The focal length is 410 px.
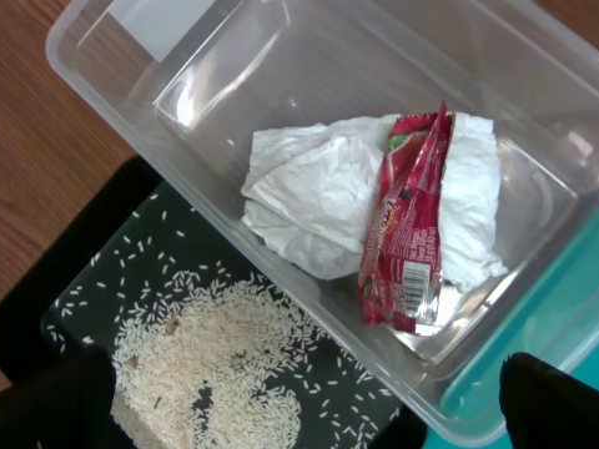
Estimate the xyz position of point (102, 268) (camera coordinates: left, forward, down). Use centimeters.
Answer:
(15.4, 32.1, 3.5)

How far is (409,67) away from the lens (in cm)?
30.1

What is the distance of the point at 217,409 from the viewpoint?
0.975 feet

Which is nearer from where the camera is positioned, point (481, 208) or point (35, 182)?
point (481, 208)

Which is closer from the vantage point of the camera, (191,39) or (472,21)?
(472,21)

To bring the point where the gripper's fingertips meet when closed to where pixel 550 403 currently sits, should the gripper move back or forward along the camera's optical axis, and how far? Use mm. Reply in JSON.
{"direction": "back", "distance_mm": 20}

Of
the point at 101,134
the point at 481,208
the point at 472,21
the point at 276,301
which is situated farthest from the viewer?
the point at 101,134

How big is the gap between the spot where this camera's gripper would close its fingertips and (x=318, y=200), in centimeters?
15.5

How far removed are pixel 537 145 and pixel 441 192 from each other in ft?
0.312

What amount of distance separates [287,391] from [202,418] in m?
0.067

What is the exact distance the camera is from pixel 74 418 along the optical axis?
0.267 ft

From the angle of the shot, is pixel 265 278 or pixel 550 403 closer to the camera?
pixel 550 403

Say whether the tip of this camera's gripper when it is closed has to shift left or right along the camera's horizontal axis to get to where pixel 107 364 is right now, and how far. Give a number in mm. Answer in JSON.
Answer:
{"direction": "left", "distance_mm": 45}

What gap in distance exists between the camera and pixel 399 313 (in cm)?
23.0

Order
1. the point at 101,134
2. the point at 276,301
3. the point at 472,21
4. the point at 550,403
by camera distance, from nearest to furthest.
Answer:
the point at 550,403 → the point at 472,21 → the point at 276,301 → the point at 101,134

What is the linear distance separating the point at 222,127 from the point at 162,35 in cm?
7.5

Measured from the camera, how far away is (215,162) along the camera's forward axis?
311 millimetres

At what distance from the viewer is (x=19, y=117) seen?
0.347m

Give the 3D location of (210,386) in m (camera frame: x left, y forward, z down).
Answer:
(0.066, 0.301, 0.120)

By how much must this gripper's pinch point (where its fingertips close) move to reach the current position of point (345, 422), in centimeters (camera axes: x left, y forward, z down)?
(-3.1, 19.1, 10.7)

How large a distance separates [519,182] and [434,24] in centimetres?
12.3

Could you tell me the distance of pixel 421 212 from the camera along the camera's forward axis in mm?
242

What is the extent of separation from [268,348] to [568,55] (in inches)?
10.04

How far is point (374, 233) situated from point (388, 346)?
0.274 feet

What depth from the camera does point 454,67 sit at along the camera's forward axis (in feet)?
0.949

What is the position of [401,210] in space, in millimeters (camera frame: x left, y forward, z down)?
(-59, 234, -8)

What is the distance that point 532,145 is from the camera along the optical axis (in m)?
0.279
